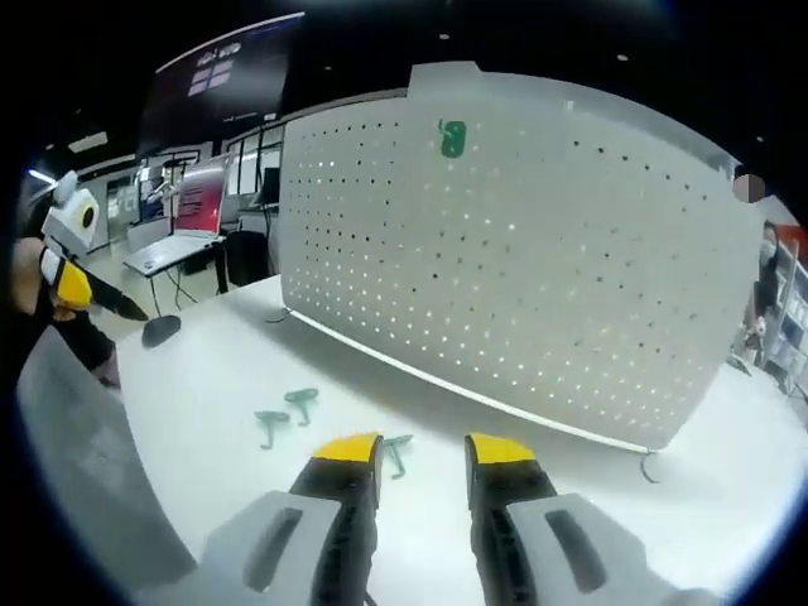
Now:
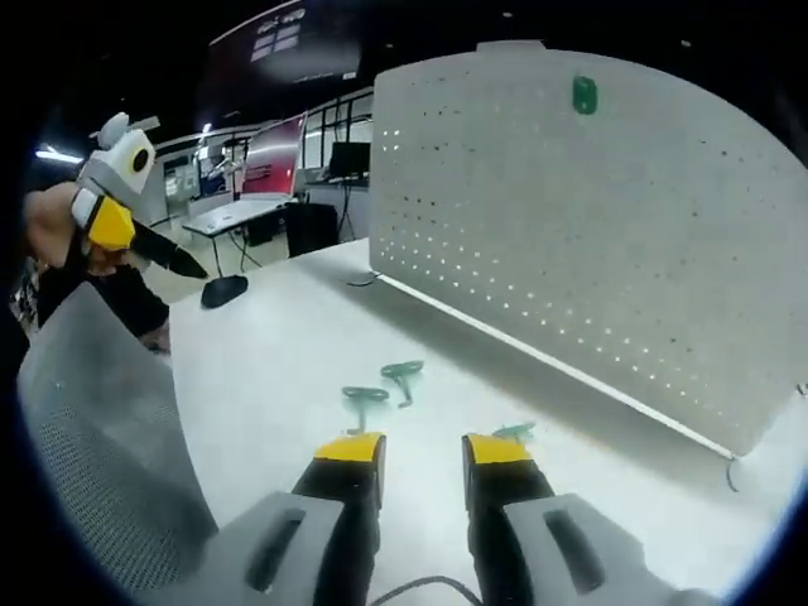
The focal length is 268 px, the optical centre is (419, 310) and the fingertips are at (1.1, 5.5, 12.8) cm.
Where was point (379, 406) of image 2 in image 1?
[284, 426]
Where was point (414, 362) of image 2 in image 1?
[311, 390]
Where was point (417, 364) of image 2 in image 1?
[313, 391]
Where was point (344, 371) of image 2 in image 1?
[258, 398]
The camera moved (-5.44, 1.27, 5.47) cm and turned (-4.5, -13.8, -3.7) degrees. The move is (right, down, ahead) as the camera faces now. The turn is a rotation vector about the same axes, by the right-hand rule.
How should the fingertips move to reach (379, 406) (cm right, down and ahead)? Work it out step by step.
In image 1: (284, 426)
Lens distortion: too large to triangulate
Depth by eye ≈ 23.9 cm
Right of the camera ≈ -3.8 cm
Down from the camera ≈ 9.1 cm
Offset = (right, down, depth) − fingertips = (-3.8, 9.1, 23.9) − (1.1, 5.5, 12.8) = (-4.9, 3.6, 11.1) cm
Between the fingers? no
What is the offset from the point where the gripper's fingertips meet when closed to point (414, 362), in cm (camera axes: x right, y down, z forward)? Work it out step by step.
In image 1: (311, 390)
Lens distortion: too large to triangulate
Depth by eye ≈ 27.1 cm
Right of the camera = (x − centre x) × depth ÷ focal length = (414 − 419) × 27.1 ÷ 268 = -0.5 cm
Down from the camera = (y − centre y) × depth ÷ focal length = (362 − 310) × 27.1 ÷ 268 = 5.3 cm
Offset = (right, down, depth) − fingertips = (-0.5, 5.3, 27.1) − (1.1, 5.5, 12.8) = (-1.6, -0.2, 14.3) cm
Between the fingers? no
